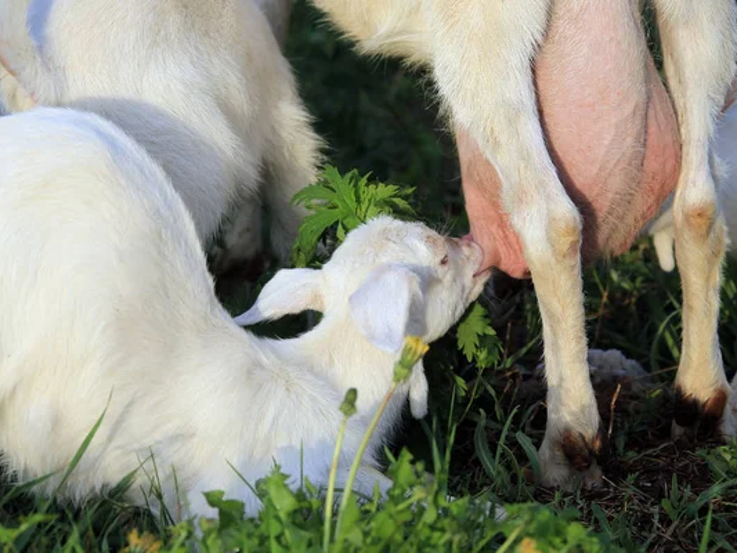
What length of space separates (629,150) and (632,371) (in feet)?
3.15

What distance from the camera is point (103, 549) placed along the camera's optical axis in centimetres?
305

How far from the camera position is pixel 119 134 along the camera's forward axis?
3520 mm

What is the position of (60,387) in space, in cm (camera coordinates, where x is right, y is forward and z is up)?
(-77, 330, -28)

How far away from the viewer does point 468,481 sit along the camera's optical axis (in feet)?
12.5

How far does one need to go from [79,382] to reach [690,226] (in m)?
1.91

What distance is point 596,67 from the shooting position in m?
3.95

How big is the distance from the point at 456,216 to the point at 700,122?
1.58 metres

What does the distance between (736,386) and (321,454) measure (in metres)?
1.59

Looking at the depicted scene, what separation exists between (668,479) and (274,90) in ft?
5.95

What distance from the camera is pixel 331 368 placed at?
360 centimetres

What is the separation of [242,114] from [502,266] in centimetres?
99

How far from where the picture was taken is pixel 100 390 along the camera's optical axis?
3.29 m

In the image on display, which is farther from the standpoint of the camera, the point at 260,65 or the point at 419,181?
the point at 419,181

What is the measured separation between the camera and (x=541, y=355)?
4.69m

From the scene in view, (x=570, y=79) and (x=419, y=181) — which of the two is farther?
(x=419, y=181)

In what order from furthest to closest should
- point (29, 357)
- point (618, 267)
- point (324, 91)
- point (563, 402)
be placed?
point (324, 91) > point (618, 267) > point (563, 402) > point (29, 357)

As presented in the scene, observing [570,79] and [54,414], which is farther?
[570,79]

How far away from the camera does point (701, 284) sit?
4.12 m

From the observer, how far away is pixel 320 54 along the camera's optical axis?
643cm

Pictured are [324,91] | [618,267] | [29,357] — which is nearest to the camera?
[29,357]

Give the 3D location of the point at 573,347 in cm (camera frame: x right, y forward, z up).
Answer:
(59, 383, -21)

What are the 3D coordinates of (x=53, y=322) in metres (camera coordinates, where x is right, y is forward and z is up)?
(-0.77, 3.23, -0.11)
